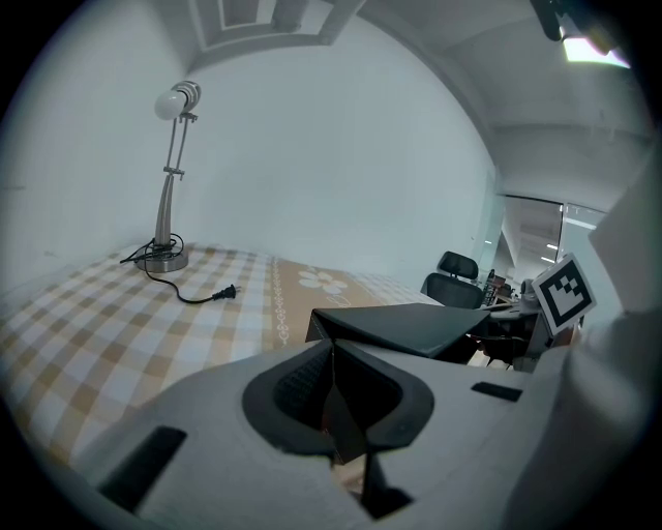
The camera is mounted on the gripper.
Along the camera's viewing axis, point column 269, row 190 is 53.3 cm out.
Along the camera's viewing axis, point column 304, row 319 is 29.6 cm out.
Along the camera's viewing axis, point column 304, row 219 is 61.7 cm out.
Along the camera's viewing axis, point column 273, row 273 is 47.8 cm out.
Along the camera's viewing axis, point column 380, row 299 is 49.2 cm out.
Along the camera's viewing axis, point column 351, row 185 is 64.7 cm out.
